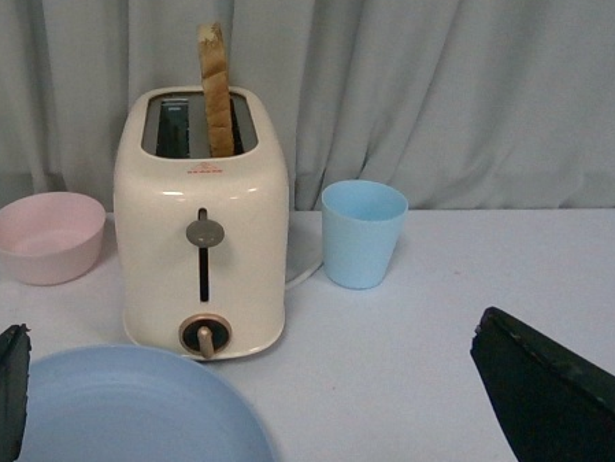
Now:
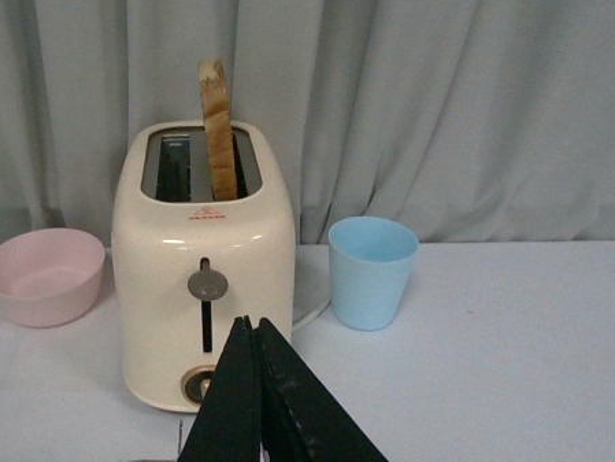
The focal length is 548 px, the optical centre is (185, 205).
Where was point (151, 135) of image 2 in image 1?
[151, 99]
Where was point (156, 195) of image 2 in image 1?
[156, 153]
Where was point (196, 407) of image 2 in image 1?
[194, 355]
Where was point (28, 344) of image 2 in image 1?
[31, 301]
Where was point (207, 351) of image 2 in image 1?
[204, 300]
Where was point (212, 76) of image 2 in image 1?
[211, 37]
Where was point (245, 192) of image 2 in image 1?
[242, 150]
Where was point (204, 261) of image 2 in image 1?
[202, 211]
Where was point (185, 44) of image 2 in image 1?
[184, 11]
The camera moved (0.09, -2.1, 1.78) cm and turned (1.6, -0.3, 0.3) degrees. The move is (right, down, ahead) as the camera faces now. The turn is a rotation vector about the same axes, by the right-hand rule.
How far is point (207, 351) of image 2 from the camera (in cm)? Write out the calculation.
Match in image 1: (204, 300)
Lens distortion: small
Without the rotation = (204, 300) rotated by (-1.6, 0.3, -0.3) degrees = (208, 316)
Parallax in y = 316 − 351 = -35 px
Pixels from centre = 316 − 205 = 111 px
Depth = (focal length × move down − pixels from centre × move ahead) ÷ parallax = (548 × (-2.1) − 111 × 1.78) ÷ (-35) = (-1150.8 − 197.58) ÷ (-35) = -1348.38 ÷ (-35) = 38.5 cm
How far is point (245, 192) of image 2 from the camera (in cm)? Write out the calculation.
Match in image 1: (242, 150)
Lens distortion: small
Without the rotation = (242, 150) rotated by (-1.6, 0.3, -0.3) degrees = (245, 165)
Parallax in y = 165 − 192 = -27 px
Pixels from centre = 165 − 205 = -40 px
Depth = (focal length × move down − pixels from centre × move ahead) ÷ parallax = (548 × (-2.1) − (-40) × 1.78) ÷ (-27) = (-1150.8 − (-71.2)) ÷ (-27) = -1079.6 ÷ (-27) = 40.0 cm
